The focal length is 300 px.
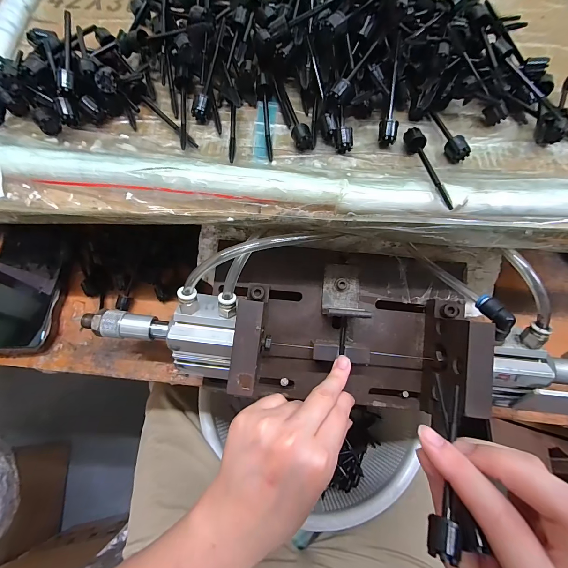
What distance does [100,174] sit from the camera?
216 millimetres

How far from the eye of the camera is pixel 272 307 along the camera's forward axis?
294 mm

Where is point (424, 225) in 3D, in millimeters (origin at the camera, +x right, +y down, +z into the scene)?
(104, -43, 223)

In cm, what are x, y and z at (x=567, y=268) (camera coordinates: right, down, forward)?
(34.9, -1.9, 37.0)

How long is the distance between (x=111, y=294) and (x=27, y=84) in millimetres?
196

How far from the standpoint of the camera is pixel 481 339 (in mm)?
224

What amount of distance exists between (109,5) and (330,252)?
0.338m

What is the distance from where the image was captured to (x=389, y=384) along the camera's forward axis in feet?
0.948

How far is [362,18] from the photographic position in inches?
8.96

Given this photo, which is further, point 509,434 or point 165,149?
point 509,434

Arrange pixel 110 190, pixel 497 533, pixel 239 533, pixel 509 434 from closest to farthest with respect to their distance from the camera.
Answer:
pixel 497 533
pixel 239 533
pixel 110 190
pixel 509 434

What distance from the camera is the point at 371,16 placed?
229mm

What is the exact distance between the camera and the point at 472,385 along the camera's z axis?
220 millimetres

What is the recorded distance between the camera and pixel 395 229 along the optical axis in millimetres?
227

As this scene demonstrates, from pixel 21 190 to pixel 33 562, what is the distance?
829mm

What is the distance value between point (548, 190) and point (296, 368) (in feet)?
0.807

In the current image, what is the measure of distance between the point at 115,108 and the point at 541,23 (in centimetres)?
44.4

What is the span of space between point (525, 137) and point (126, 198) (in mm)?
331

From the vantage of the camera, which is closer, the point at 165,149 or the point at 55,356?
the point at 165,149

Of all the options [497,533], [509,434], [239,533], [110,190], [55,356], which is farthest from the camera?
[509,434]

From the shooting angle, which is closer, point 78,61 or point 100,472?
point 78,61

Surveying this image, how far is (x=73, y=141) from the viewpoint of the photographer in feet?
0.761

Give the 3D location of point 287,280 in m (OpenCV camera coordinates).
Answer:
(0.004, -0.004, 0.297)
